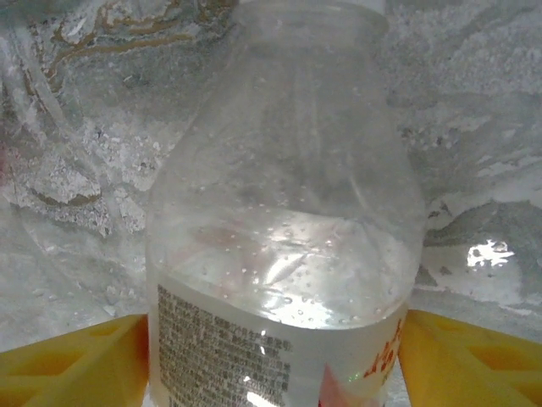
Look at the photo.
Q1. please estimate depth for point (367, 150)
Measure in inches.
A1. roughly 4.1 inches

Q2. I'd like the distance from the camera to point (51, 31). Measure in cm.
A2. roughly 12.3 centimetres

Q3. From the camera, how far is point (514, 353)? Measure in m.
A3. roughly 0.069 metres

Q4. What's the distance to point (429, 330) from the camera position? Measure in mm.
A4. roughly 77 millimetres

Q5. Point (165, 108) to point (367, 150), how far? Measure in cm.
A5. roughly 7.3 centimetres

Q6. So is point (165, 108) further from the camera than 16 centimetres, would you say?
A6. nope

